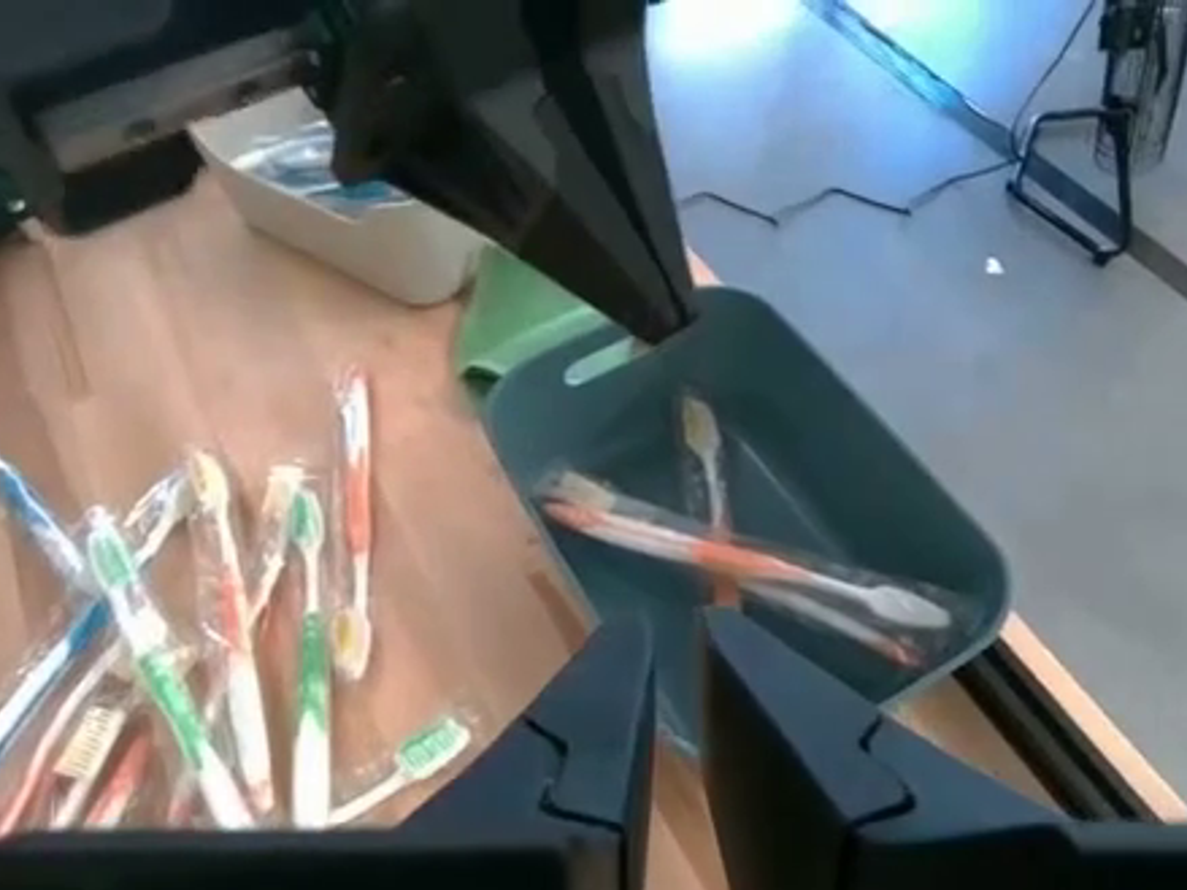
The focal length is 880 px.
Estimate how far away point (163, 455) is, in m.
0.464
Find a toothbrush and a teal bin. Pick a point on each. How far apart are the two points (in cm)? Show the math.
Toothbrush: at (436, 742), depth ≈ 37.1 cm
Teal bin: at (839, 499), depth ≈ 39.8 cm
Offset across the image ≈ 20.6 cm
Depth offset = 39.8 - 37.1 = 2.7 cm
Straight-line distance = √(offset across the image² + depth offset²) = √(20.6² + 2.7²) = 20.8 cm
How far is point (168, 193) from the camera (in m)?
0.184
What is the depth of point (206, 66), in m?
0.151
